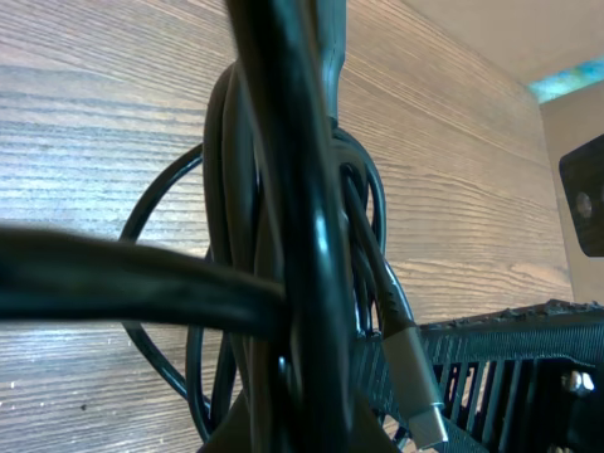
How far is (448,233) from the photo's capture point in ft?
1.786

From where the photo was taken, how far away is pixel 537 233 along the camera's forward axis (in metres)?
0.735

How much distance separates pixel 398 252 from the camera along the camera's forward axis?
0.468 meters

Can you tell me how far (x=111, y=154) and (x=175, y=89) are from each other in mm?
78

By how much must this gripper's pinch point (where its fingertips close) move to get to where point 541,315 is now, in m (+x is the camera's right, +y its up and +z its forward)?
(0.072, 0.007, 0.028)

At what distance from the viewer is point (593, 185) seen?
0.448 feet

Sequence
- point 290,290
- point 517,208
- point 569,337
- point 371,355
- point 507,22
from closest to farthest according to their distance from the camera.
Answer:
point 290,290 < point 569,337 < point 371,355 < point 507,22 < point 517,208

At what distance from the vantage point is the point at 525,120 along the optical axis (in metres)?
0.796

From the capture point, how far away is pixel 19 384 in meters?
0.233

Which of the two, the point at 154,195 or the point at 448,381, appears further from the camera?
the point at 154,195

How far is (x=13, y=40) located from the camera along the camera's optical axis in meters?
0.262

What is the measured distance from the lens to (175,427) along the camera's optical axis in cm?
28.1

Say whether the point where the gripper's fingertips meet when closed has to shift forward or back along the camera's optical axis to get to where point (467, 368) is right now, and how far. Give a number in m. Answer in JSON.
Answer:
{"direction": "forward", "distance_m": 0.025}

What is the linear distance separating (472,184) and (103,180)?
0.513 meters

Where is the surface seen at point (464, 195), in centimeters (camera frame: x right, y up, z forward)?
(23.7, 4.5, 59.0)

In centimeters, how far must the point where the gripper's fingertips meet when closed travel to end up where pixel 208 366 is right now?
23.6

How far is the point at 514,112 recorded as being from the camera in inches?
30.12

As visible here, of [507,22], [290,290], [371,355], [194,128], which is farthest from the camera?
[507,22]

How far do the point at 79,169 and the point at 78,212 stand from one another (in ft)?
0.096

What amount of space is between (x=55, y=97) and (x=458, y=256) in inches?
19.06

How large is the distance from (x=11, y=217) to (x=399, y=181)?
1.271ft

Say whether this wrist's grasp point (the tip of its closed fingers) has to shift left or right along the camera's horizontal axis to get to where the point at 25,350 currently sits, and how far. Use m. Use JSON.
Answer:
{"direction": "left", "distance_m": 0.160}

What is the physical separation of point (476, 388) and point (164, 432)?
0.232 meters

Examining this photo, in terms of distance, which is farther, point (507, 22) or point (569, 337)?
point (507, 22)

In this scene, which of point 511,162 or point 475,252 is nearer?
point 475,252

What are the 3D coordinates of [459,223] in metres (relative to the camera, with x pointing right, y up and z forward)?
(0.221, 0.004, 0.568)

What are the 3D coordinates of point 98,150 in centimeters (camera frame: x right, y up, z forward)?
(-14.0, 5.2, 28.2)
